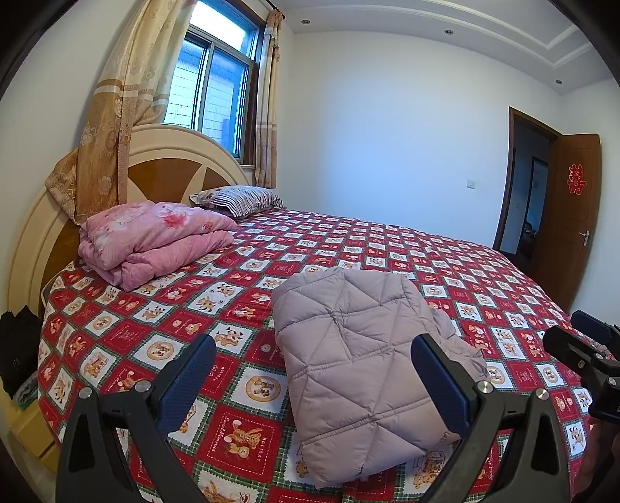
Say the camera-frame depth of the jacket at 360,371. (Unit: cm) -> Depth: 24.6 cm.
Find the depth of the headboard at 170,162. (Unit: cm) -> Its depth is about 101.4 cm.
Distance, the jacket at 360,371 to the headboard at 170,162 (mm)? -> My estimate is 1297 mm.
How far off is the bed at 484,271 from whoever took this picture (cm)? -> About 88.5 cm.
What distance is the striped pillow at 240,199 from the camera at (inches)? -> 49.4 in, roughly.
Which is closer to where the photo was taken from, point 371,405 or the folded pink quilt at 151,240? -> Point 371,405 is closer.
